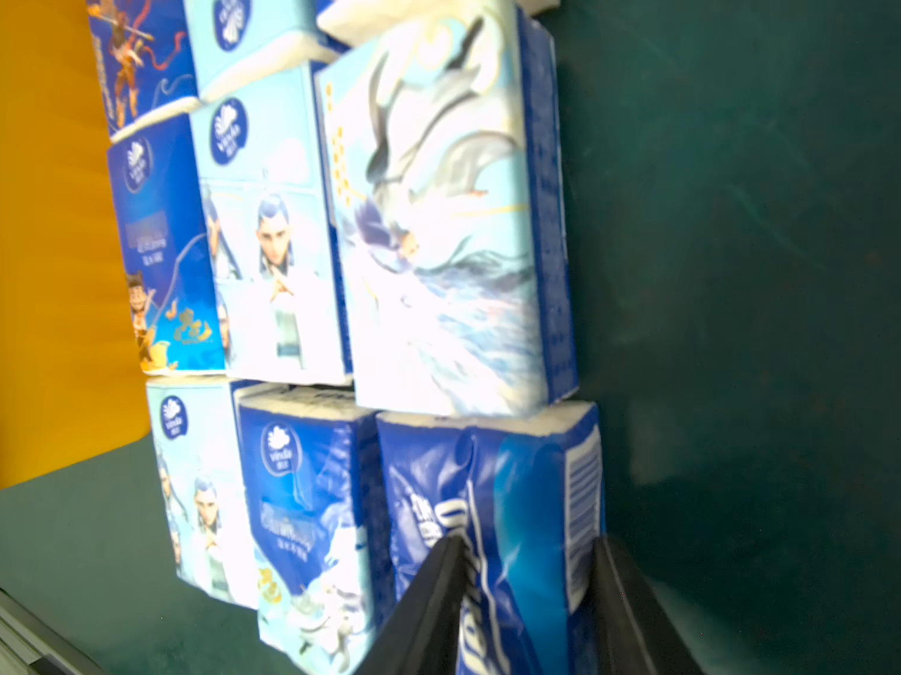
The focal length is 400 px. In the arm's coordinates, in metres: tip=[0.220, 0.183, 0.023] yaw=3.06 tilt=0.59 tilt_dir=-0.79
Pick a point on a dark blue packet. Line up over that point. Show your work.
Dark blue packet: pixel (527, 513)
Going straight down, the gripper lands at: (513, 568)
Offset right in the image ≈ 0.009 m
Offset up in the image ≈ 0.021 m
Image right, in the arm's axes = (cos(yaw), sin(yaw)) = (cos(3.06), sin(3.06)) = (-0.997, 0.082)
Image up, in the arm's axes = (-sin(yaw), cos(yaw)) = (-0.082, -0.997)
Move = offset right · image right + offset up · image up = 0.009 · (-0.997, 0.082) + 0.021 · (-0.082, -0.997) = (-0.011, -0.020) m
New position = tip + move = (0.220, 0.183) + (-0.011, -0.020) = (0.209, 0.163) m
Length of the move = √((-0.011)² + (-0.020)²) = 0.023 m
Lined up to begin with (within 0.02 m)? 0.023 ≥ 0.02, so no
